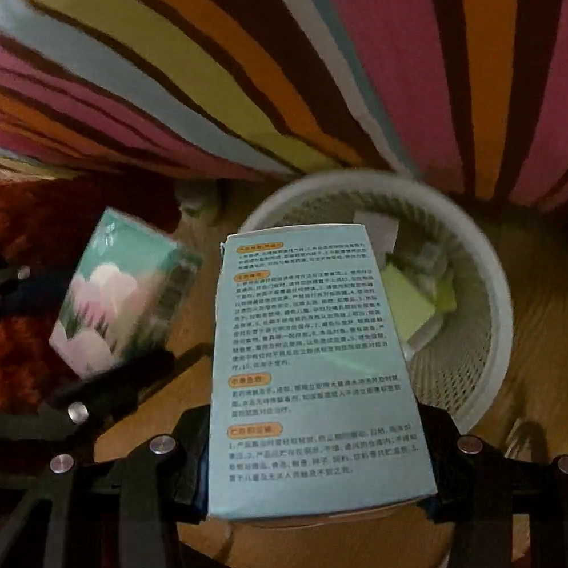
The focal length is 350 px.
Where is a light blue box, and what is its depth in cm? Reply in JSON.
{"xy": [310, 363], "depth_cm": 8.9}
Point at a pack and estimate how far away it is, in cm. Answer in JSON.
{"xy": [121, 295], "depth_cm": 12.7}
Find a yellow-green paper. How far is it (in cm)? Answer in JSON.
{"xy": [414, 302], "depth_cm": 36.2}
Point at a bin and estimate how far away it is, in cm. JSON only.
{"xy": [488, 278], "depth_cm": 22.7}
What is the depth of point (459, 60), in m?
0.077
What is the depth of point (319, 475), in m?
0.071
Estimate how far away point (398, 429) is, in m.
0.077
